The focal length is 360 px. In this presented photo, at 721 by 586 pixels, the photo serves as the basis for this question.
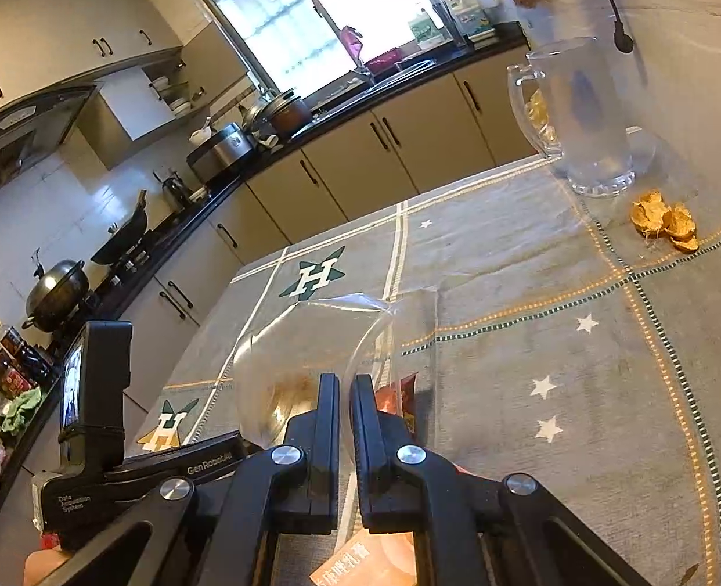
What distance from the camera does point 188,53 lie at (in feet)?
5.37

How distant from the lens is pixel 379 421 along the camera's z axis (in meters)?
0.10

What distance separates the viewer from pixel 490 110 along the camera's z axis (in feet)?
3.94

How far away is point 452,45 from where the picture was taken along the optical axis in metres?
1.42

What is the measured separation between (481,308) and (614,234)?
13.9 centimetres

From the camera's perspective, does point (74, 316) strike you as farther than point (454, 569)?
Yes

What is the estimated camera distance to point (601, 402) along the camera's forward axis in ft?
0.54

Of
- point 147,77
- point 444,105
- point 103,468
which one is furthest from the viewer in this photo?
point 147,77

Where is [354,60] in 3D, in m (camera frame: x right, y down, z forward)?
(-0.010, -1.150, 1.489)

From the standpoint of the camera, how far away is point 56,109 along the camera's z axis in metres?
0.86

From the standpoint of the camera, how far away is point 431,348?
0.27 metres

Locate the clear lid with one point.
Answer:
[287, 355]

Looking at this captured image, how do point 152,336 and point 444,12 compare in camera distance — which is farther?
point 444,12

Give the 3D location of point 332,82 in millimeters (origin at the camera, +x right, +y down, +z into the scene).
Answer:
(-140, -1192, 1757)

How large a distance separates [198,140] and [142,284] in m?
0.93

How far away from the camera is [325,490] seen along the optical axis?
0.07 m

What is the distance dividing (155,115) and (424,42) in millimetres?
1463
